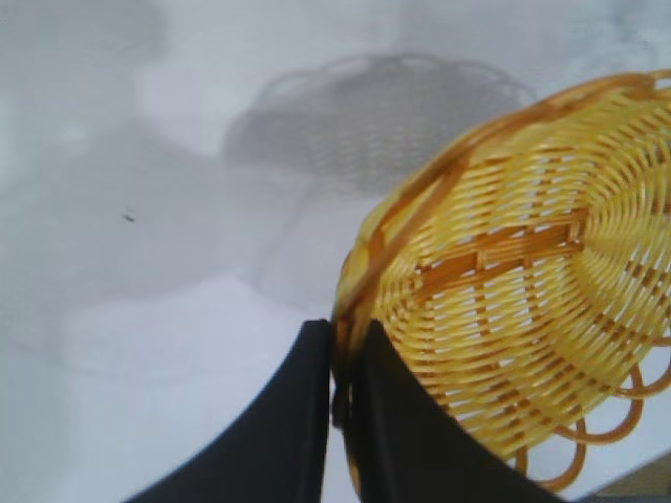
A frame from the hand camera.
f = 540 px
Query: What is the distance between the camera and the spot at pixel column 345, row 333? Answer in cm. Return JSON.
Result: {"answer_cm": 11.1}
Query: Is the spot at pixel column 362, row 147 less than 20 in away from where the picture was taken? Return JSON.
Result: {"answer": true}
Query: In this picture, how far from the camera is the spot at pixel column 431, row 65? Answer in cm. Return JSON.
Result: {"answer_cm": 25.6}
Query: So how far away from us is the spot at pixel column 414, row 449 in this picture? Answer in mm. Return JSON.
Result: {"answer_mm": 73}
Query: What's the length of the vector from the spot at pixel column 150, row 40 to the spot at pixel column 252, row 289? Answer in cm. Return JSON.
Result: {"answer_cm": 11.5}
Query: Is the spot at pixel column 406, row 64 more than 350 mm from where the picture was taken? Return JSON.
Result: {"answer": false}
